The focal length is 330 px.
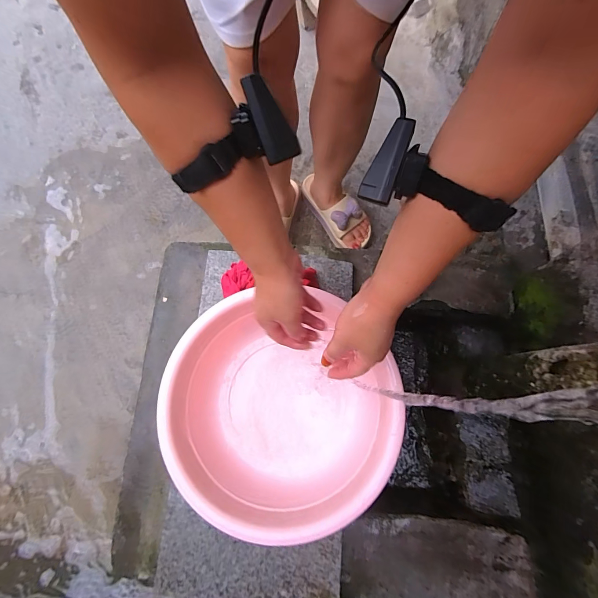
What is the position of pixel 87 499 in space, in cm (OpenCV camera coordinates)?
(-48.8, 46.4, 75.9)

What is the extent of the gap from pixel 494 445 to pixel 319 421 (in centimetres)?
34.5

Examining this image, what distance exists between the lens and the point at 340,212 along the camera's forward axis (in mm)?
793

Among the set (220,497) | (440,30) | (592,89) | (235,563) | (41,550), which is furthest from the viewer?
(440,30)

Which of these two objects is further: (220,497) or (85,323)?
(85,323)

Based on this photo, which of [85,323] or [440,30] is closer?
[85,323]

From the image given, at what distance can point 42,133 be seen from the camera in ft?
3.374

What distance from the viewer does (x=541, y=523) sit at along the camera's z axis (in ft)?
1.754

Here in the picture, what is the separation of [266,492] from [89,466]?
510mm

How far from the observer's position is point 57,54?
1.113m

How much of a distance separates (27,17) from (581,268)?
1783mm

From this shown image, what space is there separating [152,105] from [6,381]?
3.056 feet

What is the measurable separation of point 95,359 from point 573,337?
100.0cm

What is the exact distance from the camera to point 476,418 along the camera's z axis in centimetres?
64.9

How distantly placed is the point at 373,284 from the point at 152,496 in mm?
545

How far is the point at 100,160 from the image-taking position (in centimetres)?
99.1

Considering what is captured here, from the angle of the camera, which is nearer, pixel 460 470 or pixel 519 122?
pixel 519 122

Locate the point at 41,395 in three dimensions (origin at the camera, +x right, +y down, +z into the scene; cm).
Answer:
(-64.5, 24.1, 82.3)

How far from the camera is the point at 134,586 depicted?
710 millimetres

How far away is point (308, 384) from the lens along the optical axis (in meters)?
0.593

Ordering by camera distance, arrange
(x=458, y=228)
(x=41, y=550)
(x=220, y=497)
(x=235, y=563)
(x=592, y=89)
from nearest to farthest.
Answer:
(x=592, y=89)
(x=458, y=228)
(x=220, y=497)
(x=235, y=563)
(x=41, y=550)

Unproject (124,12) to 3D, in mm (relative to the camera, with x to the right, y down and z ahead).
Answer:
(-112, -183, 210)

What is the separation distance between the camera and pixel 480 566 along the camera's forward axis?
1.726ft
